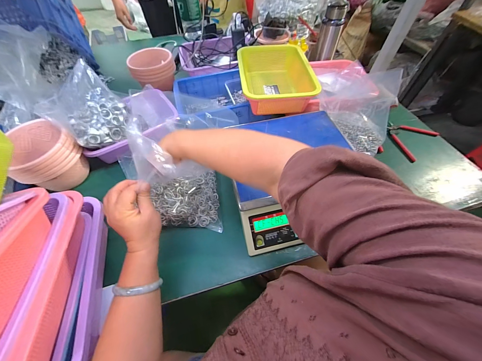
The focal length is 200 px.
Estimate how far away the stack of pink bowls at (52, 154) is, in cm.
50.7
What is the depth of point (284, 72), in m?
0.55
